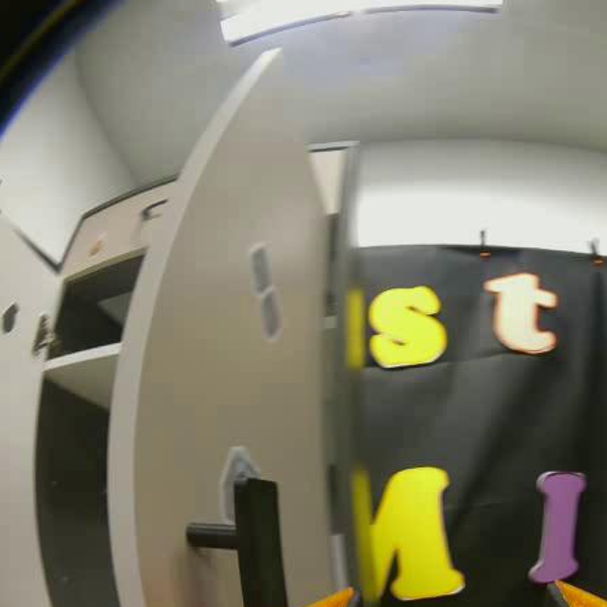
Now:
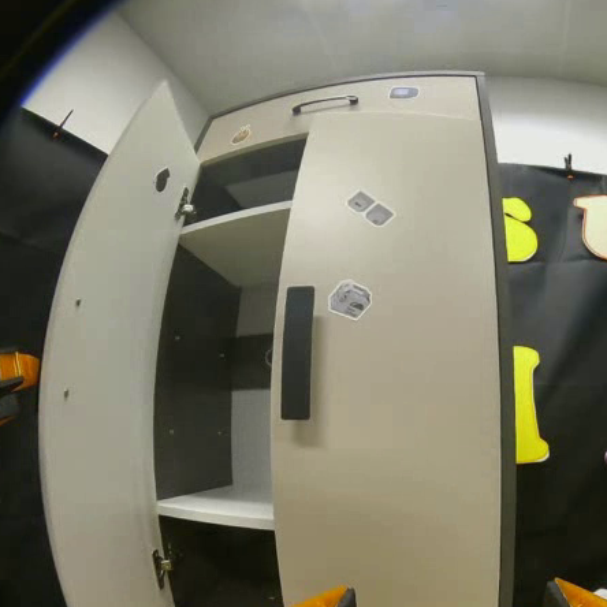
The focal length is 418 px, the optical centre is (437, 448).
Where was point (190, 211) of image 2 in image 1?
[53, 341]
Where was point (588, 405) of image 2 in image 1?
[506, 523]
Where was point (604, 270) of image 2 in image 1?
[523, 363]
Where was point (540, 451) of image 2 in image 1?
[452, 583]
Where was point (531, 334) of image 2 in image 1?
[436, 451]
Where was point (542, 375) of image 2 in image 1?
[451, 498]
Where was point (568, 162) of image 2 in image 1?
[483, 236]
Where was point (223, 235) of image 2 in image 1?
[74, 368]
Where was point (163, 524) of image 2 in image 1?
out of view
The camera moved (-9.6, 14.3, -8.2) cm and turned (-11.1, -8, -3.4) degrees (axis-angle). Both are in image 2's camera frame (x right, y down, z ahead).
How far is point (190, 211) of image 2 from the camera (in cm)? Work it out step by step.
Same point in image 1: (53, 341)
Lens distortion: too large to triangulate
Depth by eye ≈ 45.0 cm
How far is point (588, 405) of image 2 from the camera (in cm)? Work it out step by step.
Same point in image 1: (506, 523)
Lens distortion: too large to triangulate
Depth by eye ≈ 93.0 cm
